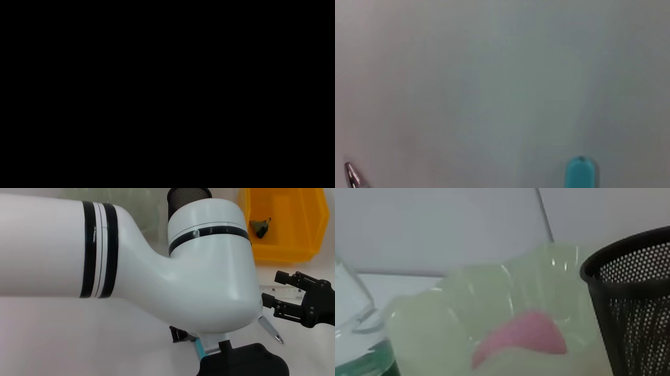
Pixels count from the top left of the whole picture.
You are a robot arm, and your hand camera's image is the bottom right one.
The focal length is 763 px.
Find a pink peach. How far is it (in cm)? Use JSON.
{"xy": [518, 335], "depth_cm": 48.8}
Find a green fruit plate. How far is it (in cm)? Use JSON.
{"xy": [434, 337], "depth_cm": 58.7}
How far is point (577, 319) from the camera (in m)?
0.571
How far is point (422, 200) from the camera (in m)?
0.824
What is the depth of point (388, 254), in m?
0.915
